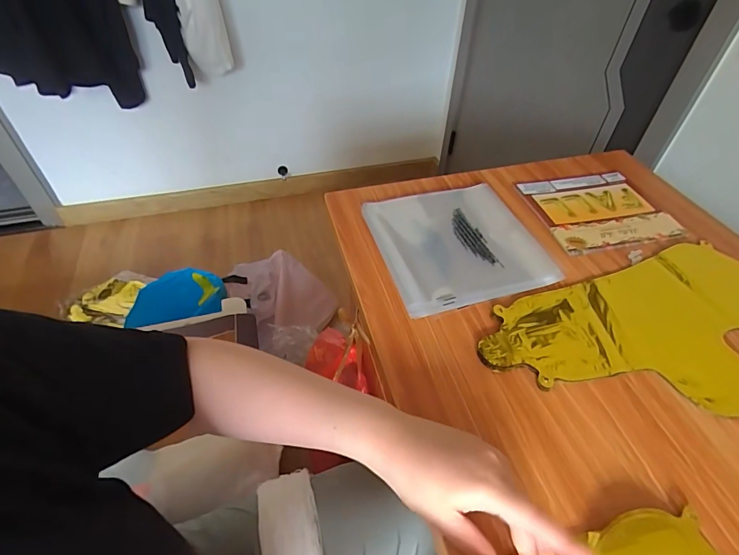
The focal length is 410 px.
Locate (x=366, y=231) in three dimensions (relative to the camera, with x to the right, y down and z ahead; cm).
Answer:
(-0.4, -6.4, 57.6)

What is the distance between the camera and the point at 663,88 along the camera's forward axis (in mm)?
815

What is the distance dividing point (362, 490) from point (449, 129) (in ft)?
4.938

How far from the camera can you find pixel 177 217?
5.959ft

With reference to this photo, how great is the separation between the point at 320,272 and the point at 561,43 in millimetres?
1177

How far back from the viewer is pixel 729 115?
0.775 meters

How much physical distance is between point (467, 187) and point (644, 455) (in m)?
0.420

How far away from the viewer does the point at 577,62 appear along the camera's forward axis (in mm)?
1313

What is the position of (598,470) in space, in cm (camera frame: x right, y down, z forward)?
(20.3, 17.1, 36.1)

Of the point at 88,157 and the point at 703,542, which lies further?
the point at 88,157

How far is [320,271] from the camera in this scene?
5.668ft

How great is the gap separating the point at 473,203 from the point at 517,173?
134 mm

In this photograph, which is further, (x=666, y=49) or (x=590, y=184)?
(x=666, y=49)

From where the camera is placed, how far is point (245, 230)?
1.826 m

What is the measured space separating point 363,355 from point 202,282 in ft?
2.197

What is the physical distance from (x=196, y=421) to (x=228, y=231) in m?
1.568

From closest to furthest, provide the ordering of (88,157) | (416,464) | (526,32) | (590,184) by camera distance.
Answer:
(416,464), (590,184), (526,32), (88,157)

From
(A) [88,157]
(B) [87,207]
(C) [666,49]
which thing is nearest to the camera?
(C) [666,49]

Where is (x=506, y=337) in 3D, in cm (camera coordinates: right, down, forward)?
(14.9, 6.5, 44.3)

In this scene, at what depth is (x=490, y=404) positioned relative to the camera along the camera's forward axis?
406 mm

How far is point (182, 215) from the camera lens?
1.818m

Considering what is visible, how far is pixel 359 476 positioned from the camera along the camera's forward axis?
0.530 meters
